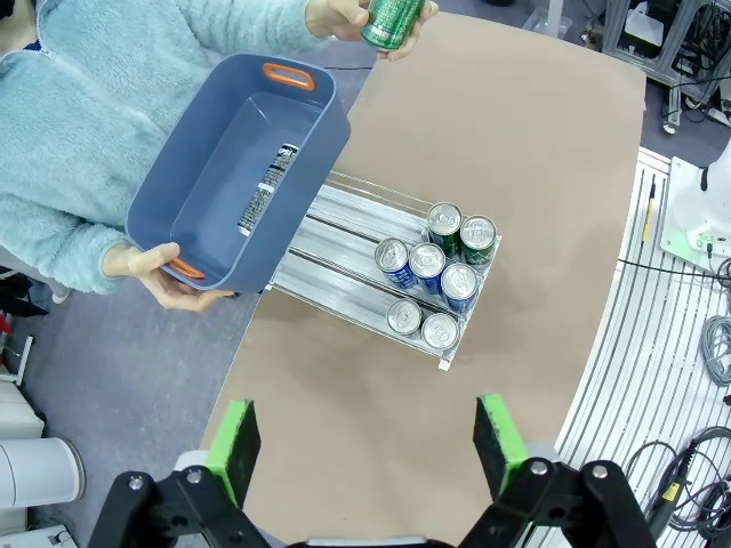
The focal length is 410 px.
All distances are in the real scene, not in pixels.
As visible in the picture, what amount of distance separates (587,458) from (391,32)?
2.628 feet

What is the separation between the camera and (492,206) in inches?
28.05

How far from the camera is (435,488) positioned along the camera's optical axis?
0.628 metres

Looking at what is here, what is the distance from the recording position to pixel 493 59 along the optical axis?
78.1cm

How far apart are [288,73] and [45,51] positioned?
365 millimetres

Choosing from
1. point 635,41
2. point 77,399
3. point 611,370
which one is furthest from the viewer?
point 77,399

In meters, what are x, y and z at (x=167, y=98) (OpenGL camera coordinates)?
(-0.324, 0.290, -0.570)

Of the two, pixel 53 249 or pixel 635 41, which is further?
pixel 635 41

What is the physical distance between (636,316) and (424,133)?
579 millimetres

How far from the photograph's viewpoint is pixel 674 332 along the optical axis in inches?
27.38

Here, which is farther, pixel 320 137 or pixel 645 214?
pixel 645 214

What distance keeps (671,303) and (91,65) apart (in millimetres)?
1135

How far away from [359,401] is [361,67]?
185.1 cm

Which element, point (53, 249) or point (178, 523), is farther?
point (53, 249)

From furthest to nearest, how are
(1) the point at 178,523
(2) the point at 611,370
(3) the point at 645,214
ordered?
(3) the point at 645,214, (2) the point at 611,370, (1) the point at 178,523

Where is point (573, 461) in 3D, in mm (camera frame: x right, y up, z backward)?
(409, -365, -689)

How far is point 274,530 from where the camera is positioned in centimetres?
66.9

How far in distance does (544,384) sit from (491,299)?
0.170 meters

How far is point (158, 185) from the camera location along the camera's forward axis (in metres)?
0.548

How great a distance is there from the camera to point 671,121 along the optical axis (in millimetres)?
1407

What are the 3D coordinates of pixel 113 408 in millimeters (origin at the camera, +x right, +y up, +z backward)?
(-1346, -693, -1823)

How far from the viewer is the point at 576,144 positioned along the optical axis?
0.700m

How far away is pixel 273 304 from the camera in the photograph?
76.6 cm
